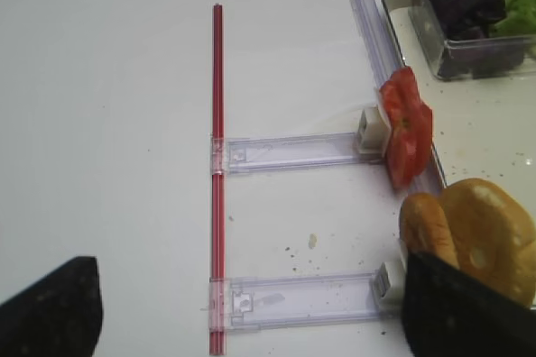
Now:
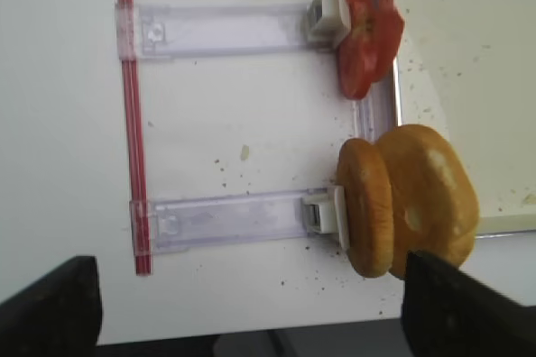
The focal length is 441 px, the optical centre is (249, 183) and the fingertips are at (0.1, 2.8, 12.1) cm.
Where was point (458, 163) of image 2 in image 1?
[503, 192]
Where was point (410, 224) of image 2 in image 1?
[476, 265]
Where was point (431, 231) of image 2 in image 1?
[496, 258]
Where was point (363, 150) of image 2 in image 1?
[415, 195]
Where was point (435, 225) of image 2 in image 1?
[498, 250]
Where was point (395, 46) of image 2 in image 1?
[429, 130]
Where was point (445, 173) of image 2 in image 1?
[492, 198]
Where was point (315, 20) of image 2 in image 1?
[363, 132]
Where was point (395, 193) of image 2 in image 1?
[457, 242]
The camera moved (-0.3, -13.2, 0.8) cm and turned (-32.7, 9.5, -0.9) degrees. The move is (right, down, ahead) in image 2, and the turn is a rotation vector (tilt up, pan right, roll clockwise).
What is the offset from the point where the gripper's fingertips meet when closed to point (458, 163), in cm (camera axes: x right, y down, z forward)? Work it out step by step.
Same point in image 1: (503, 192)
Lens distortion: small
Without the rotation = (503, 192) rotated by (32.7, -9.5, 0.9) degrees = (445, -72)
Parallax in y = -72 − 163 = -235 px
Pixels from centre = -72 − 183 = -255 px
Depth = (focal length × move down − pixels from centre × move ahead) ÷ parallax = (441 × (-13.2) − (-255) × 0.8) ÷ (-235) = (-5821.2 − (-204)) ÷ (-235) = -5617.2 ÷ (-235) = 23.9 cm
Right of the camera ≈ 11.2 cm
Down from the camera ≈ -1.0 cm
From the fingertips = (right, down, depth) − fingertips = (11.2, -1.0, 23.9) − (0.1, 2.8, 12.1) = (11.1, -3.8, 11.8) cm
Between the fingers? no
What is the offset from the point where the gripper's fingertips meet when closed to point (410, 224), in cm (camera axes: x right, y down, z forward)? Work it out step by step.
Same point in image 1: (476, 265)
Lens distortion: small
Without the rotation = (476, 265) rotated by (32.7, -9.5, 0.9) degrees = (399, 9)
Parallax in y = 9 − 224 = -215 px
Pixels from centre = 9 − 183 = -174 px
Depth = (focal length × move down − pixels from centre × move ahead) ÷ parallax = (441 × (-13.2) − (-174) × 0.8) ÷ (-215) = (-5821.2 − (-139.2)) ÷ (-215) = -5682 ÷ (-215) = 26.4 cm
Right of the camera = (x − centre x) × depth ÷ focal length = (410 − 249) × 26.4 ÷ 441 = 9.6 cm
Down from the camera = (y − centre y) × depth ÷ focal length = (224 − 183) × 26.4 ÷ 441 = 2.5 cm
From the fingertips = (right, down, depth) − fingertips = (9.6, 2.5, 26.4) − (0.1, 2.8, 12.1) = (9.5, -0.3, 14.3) cm
Between the fingers? no
